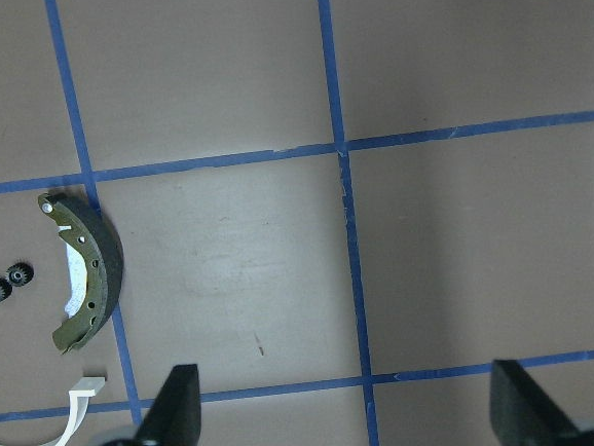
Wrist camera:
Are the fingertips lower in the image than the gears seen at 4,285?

Yes.

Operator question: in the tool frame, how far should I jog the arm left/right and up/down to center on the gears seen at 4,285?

Shift 30.9 centimetres to the left and 5.9 centimetres down.

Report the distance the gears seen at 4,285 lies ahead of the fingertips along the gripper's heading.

29.9 centimetres in the pointing direction.

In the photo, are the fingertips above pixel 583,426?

Yes.

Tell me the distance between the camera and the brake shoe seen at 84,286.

It's roughly 45.6 centimetres from the lens.

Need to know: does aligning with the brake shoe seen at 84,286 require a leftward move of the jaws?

Yes.

